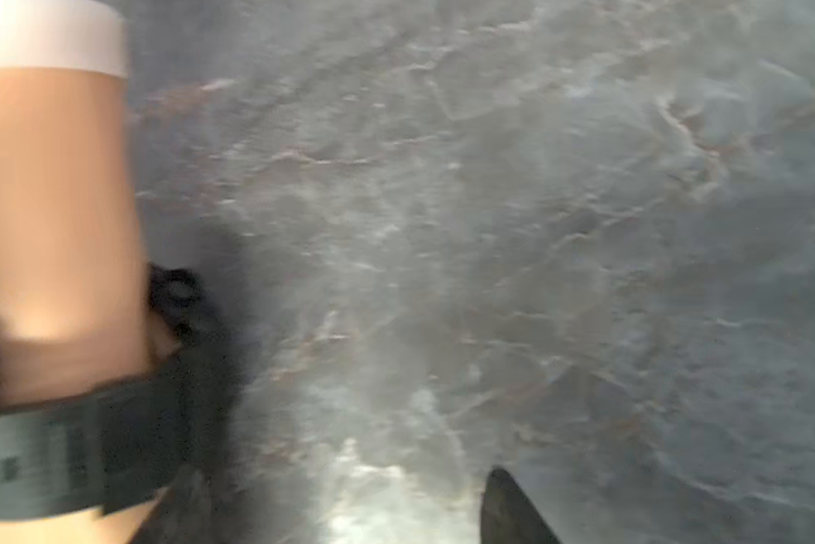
- Say whether the arm needs to shift left or right to align with the black watch. Answer in JSON.
- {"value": "left"}
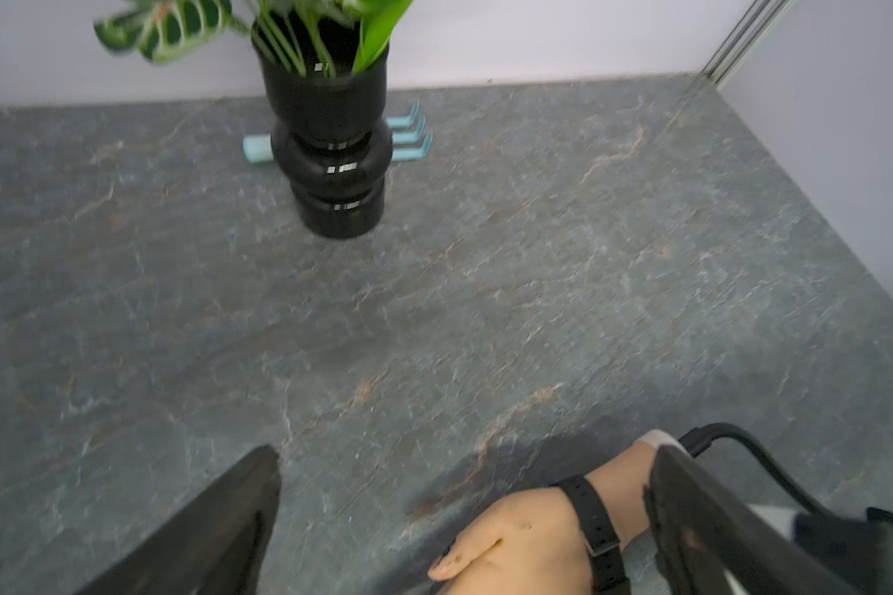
- Say whether the arm needs to shift left or right to align with the black watch. Answer in JSON.
- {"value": "right"}
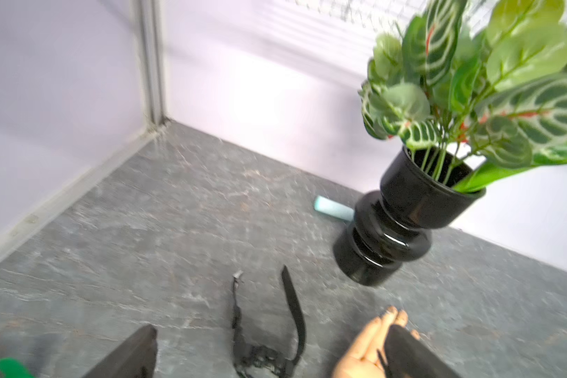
- Say whether the arm needs to shift left or right to align with the black vase. Answer in JSON.
- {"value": "right"}
